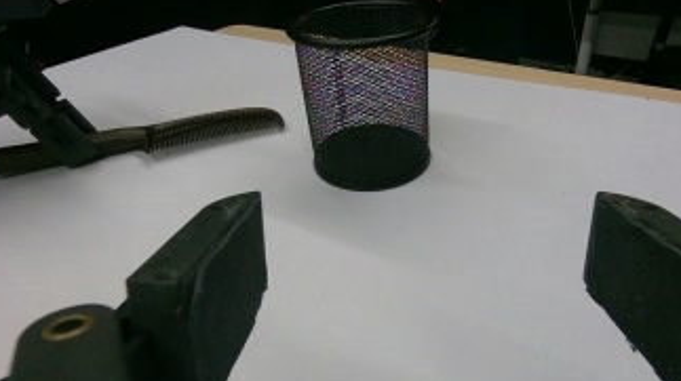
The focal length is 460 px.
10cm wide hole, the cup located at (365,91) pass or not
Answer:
yep
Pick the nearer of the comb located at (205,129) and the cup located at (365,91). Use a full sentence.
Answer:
Between the comb located at (205,129) and the cup located at (365,91), the one more in the foreground is the cup.
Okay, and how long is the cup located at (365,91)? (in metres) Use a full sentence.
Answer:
A ruler laid along the cup located at (365,91) would read about 0.128m.
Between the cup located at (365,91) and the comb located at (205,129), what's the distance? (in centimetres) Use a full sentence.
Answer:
Measured point to point, the cup located at (365,91) and the comb located at (205,129) are 16.5cm apart.
